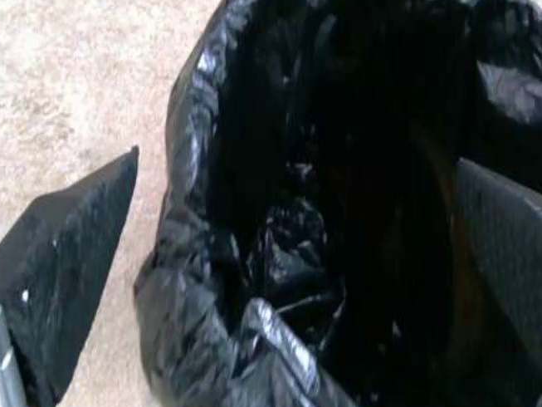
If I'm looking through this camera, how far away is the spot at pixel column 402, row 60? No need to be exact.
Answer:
About 11 inches.
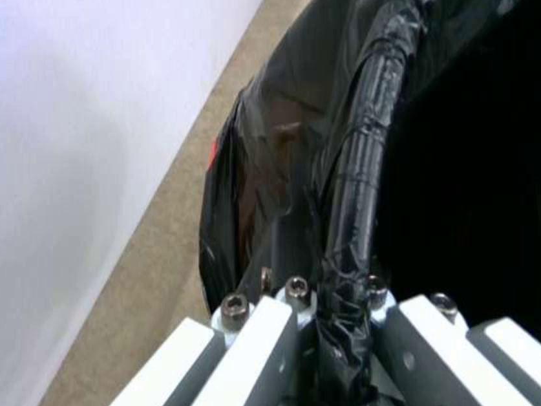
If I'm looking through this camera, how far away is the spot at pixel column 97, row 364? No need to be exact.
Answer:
About 18 inches.
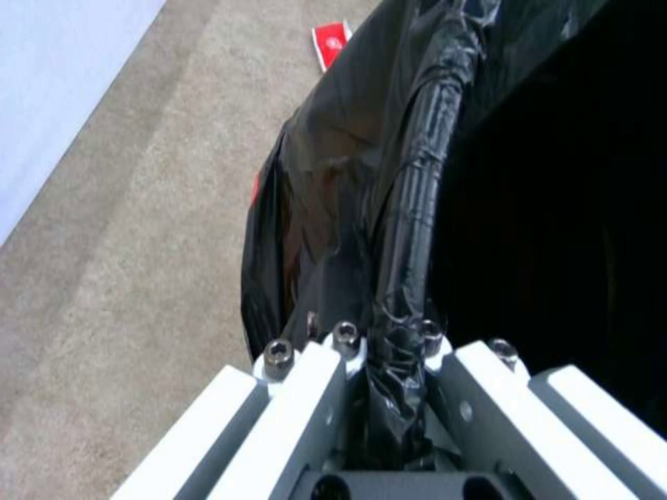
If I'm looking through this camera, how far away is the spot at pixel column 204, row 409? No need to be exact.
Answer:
About 3 inches.
